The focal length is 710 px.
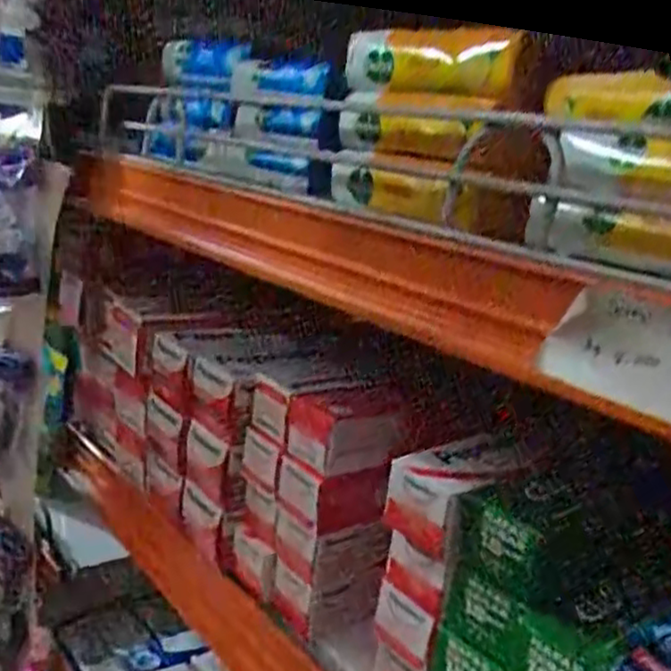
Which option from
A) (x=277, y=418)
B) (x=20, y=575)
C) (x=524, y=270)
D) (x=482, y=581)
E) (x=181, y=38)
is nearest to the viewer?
(x=524, y=270)

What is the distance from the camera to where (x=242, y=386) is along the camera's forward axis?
35.8 cm

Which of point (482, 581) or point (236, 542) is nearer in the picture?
point (482, 581)

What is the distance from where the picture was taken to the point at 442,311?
246 mm

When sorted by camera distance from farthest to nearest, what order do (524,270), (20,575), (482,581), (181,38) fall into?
(20,575)
(181,38)
(482,581)
(524,270)

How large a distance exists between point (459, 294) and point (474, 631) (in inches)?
4.91

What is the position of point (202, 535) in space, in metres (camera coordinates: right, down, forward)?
(-0.074, 0.111, 0.393)

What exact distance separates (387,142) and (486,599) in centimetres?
18.3

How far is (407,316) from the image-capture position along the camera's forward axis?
0.255 meters

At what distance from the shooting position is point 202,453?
38.6cm

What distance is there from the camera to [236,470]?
0.372m

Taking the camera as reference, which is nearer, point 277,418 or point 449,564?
point 449,564

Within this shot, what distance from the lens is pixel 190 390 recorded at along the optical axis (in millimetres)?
397

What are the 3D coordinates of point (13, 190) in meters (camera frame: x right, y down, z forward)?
(-0.186, -0.084, 0.410)

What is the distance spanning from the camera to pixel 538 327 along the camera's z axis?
218mm

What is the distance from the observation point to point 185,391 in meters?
0.400

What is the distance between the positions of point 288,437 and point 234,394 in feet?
0.144

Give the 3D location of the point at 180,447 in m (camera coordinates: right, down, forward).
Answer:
(-0.088, 0.063, 0.401)

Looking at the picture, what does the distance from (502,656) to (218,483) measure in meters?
0.182

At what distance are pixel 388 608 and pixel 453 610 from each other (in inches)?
1.43

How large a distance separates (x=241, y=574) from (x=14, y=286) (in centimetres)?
21.7

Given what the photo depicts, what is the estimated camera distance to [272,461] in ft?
1.130

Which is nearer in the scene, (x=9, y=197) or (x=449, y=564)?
(x=449, y=564)
